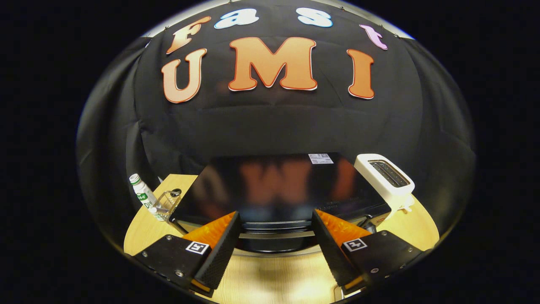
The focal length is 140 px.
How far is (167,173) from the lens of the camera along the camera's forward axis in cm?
70.0

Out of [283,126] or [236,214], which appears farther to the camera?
[283,126]

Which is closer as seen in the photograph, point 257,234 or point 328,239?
point 328,239

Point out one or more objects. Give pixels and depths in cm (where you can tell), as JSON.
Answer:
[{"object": "toaster oven", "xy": [274, 185], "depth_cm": 20.1}, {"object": "pale wooden table", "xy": [270, 278]}]

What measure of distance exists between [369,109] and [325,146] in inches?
11.97

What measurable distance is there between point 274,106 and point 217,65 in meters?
0.33

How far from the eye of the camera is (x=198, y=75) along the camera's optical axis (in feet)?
1.41

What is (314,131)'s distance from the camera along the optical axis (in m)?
0.55

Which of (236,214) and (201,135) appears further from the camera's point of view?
(201,135)

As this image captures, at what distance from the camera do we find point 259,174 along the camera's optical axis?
23.0cm

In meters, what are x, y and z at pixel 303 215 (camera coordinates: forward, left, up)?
(0.148, -0.034, -0.078)

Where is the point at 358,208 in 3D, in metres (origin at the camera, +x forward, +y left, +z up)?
(0.145, -0.110, -0.077)

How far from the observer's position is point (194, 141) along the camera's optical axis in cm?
58.9

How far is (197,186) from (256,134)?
15.85 inches

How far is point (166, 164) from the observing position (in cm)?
67.1

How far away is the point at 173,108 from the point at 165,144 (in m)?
0.25

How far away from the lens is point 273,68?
42.5 cm

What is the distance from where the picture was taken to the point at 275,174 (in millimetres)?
228
